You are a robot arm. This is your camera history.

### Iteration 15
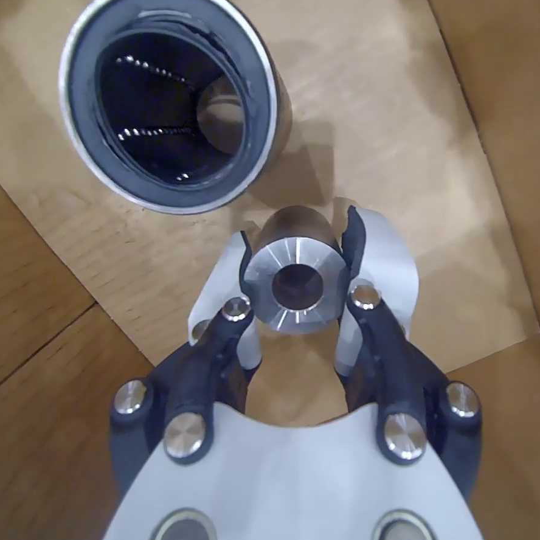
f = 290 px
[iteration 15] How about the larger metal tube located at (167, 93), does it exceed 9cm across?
no


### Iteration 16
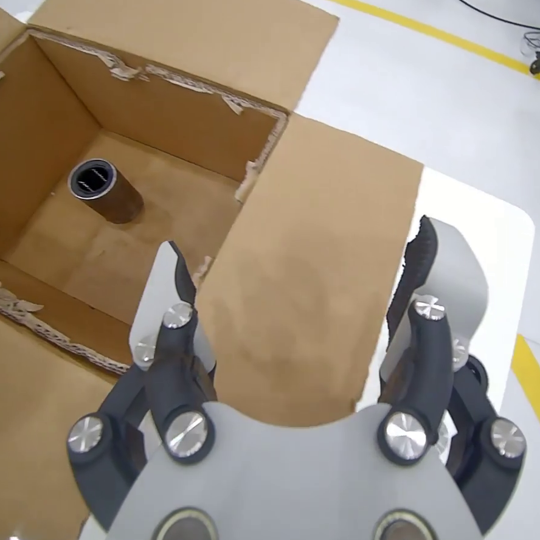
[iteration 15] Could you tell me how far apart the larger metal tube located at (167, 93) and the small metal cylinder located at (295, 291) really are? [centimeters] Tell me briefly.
~7.8cm

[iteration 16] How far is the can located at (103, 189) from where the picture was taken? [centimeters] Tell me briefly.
Approximately 30.3cm.

